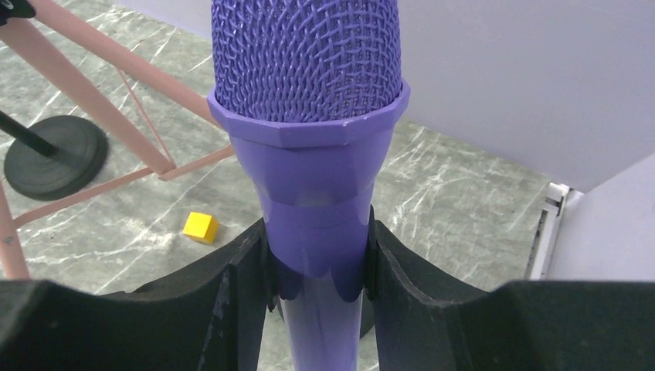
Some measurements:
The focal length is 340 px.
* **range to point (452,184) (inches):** 16
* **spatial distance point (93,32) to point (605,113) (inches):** 16
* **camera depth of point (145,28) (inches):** 20
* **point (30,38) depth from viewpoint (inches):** 8
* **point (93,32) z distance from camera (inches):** 8
